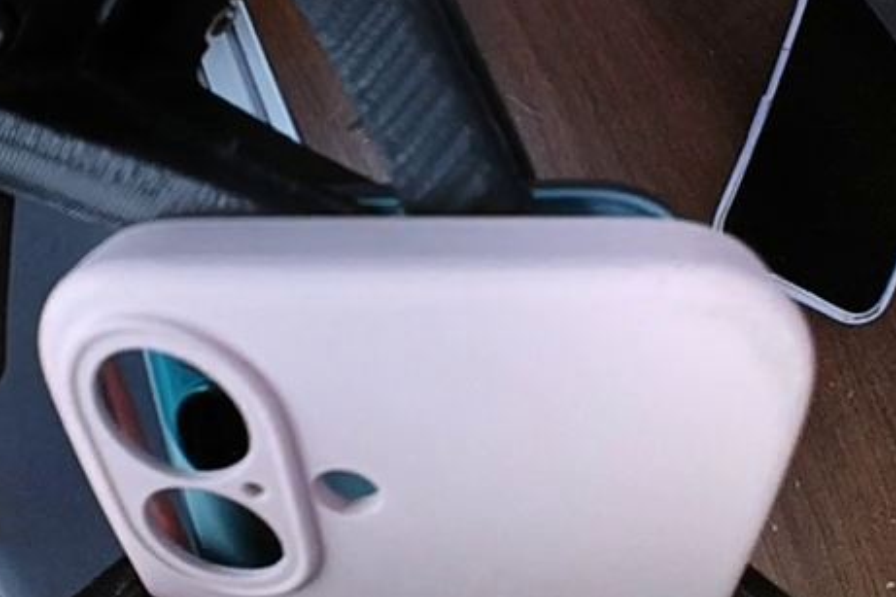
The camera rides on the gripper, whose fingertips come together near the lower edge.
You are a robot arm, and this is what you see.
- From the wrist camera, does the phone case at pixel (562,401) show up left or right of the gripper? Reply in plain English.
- Compared with the jaws, the phone case at pixel (562,401) is off to the right.
